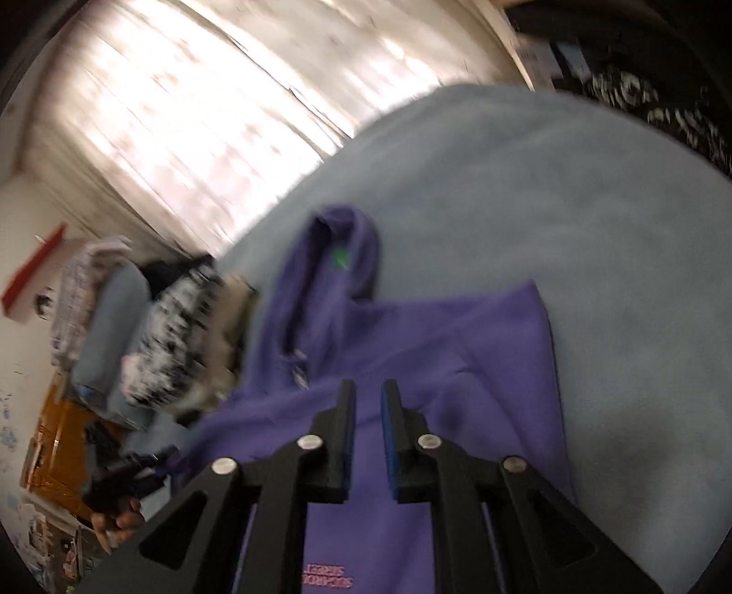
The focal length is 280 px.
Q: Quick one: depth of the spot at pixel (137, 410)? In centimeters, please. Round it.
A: About 72 centimeters.
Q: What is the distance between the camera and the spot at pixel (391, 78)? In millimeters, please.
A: About 809 millimeters.
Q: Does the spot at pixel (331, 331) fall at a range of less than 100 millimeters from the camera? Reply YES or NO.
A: NO.
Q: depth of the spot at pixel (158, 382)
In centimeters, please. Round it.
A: About 42 centimeters.
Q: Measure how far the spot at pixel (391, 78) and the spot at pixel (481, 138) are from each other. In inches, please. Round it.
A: About 30 inches.
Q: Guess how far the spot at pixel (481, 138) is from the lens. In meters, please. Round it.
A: About 0.38 meters.
